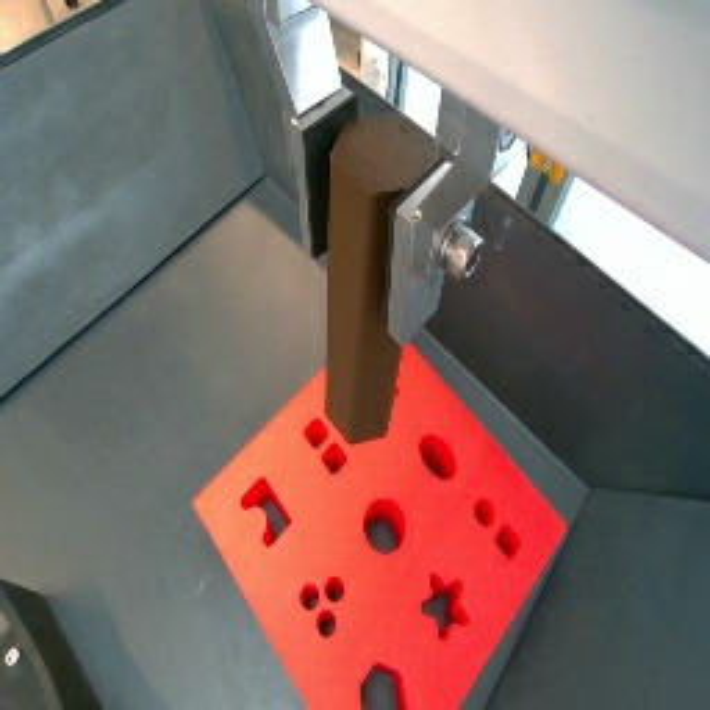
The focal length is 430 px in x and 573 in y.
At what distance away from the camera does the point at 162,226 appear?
20.65 inches

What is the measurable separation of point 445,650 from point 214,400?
11.27 inches

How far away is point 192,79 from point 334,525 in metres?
0.444

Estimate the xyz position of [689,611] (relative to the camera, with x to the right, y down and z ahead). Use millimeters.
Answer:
(248, 139, 311)

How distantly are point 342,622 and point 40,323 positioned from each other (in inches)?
15.61

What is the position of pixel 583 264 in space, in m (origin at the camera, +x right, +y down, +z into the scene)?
(0.201, -0.058, 0.365)

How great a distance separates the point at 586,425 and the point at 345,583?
0.255 metres

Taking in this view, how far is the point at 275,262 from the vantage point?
537mm

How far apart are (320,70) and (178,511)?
37.1cm

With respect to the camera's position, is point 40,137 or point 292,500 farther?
point 40,137

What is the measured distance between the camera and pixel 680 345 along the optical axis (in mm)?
324

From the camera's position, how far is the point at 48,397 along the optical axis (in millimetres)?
456

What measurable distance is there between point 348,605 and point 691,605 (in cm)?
25.2

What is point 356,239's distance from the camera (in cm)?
13.2

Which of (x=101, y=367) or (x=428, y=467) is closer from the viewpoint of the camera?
(x=428, y=467)

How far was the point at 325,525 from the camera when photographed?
14.37 inches

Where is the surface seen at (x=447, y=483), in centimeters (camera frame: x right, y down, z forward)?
(8.9, 8.6, 38.2)

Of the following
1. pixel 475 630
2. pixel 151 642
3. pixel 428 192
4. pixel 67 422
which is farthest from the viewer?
pixel 67 422

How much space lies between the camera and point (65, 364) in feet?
1.551

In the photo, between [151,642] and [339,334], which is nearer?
[339,334]

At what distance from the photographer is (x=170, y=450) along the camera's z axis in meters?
0.438

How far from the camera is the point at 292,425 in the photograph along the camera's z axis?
40.0 cm

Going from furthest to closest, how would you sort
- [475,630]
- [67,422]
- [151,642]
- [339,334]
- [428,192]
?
[67,422]
[151,642]
[475,630]
[339,334]
[428,192]
